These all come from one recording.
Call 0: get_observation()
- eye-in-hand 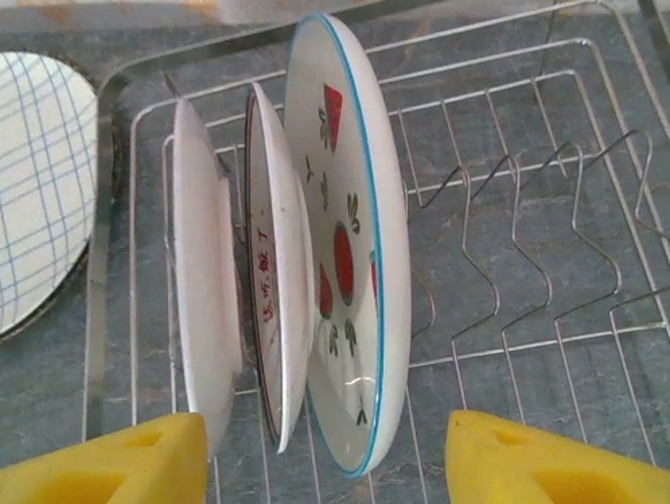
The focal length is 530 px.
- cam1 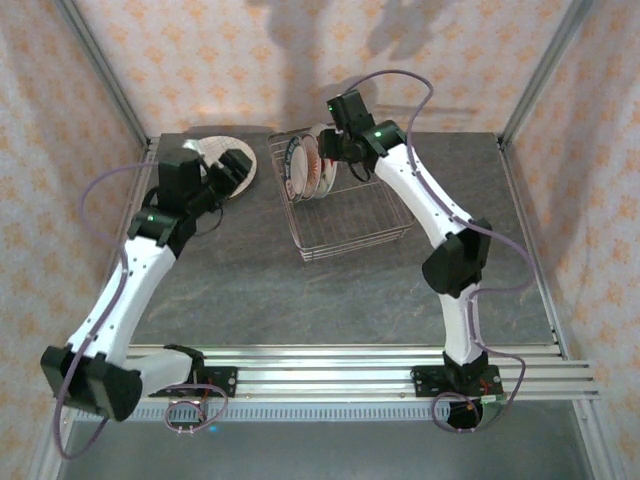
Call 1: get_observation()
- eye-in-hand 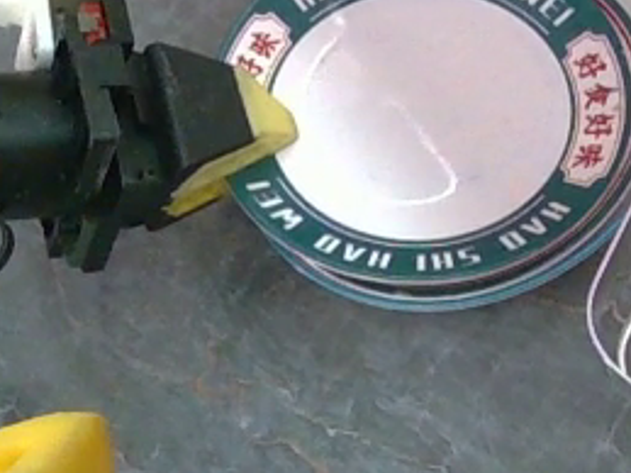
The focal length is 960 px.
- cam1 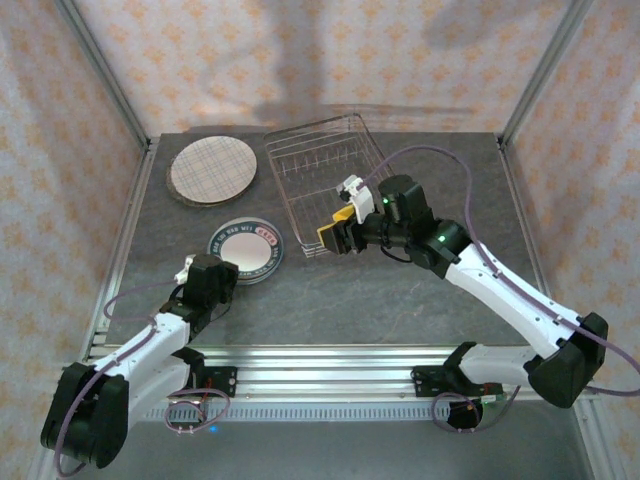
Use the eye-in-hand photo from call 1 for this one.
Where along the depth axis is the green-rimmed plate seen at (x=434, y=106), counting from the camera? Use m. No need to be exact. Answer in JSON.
{"estimate_m": 0.41}

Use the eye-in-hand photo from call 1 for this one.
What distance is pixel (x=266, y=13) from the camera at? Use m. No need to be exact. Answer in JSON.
{"estimate_m": 0.43}

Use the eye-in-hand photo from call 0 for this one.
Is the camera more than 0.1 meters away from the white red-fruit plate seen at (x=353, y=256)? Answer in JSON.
{"estimate": true}

